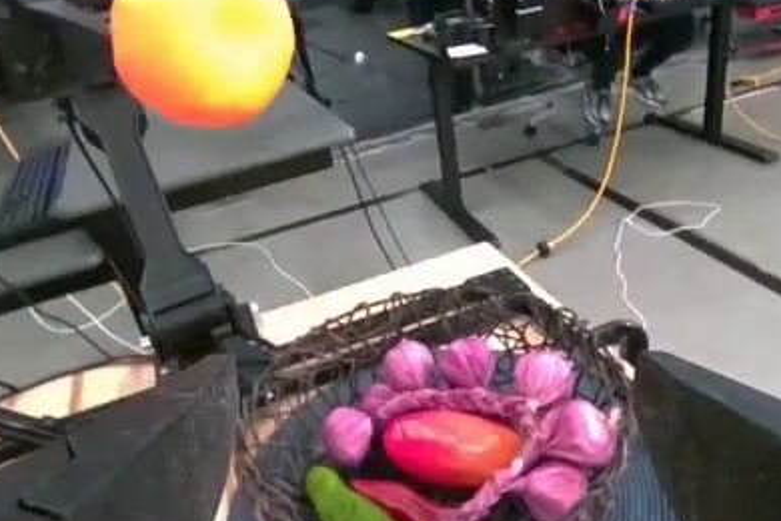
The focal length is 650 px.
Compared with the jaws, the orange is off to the left.
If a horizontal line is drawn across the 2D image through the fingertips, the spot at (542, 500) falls below it.
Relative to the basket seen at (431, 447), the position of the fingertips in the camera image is higher.
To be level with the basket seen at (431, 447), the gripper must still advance 34.0 centimeters.
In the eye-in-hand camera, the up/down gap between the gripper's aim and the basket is 26.3 centimeters down.
